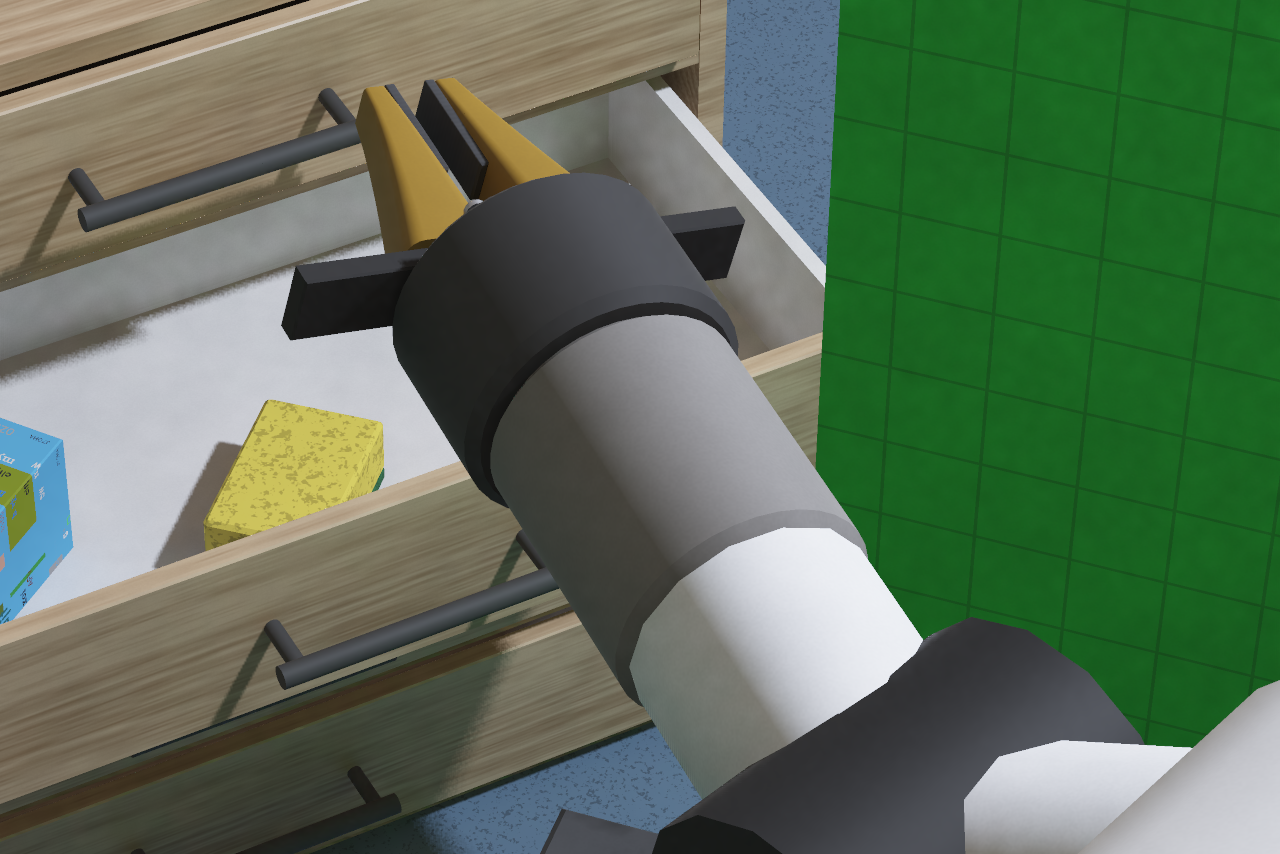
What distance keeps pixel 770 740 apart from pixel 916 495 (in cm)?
69.0

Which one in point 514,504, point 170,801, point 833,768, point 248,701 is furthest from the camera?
point 170,801

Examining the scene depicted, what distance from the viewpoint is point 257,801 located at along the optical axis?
2.397 metres

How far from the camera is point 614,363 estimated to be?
3.154ft

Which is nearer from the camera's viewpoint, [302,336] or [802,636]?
[802,636]

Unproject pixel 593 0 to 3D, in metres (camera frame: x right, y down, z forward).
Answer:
(-0.022, -0.198, 2.162)

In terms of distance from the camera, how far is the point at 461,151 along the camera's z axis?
3.420 ft

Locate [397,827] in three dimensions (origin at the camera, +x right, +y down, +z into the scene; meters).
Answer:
(-0.129, 0.213, 2.477)

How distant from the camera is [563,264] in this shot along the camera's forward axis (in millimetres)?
975

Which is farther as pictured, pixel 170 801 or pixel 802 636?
pixel 170 801

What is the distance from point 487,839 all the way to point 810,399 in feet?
1.507

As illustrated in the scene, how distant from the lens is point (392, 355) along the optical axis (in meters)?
2.224

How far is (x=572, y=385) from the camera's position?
0.961 metres

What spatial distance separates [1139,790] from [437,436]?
133.1 cm

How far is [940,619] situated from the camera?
5.335 feet

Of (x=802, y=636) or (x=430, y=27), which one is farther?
(x=430, y=27)

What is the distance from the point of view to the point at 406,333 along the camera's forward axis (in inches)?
39.27

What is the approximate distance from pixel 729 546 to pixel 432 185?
0.438 ft

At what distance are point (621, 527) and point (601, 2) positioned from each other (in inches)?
48.97

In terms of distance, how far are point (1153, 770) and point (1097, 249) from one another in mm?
638

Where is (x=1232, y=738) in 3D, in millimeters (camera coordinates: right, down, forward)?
(82, 43, 644)

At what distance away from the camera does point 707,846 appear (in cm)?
88.5

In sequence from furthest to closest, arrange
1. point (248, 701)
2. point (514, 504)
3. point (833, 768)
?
point (248, 701) > point (514, 504) > point (833, 768)
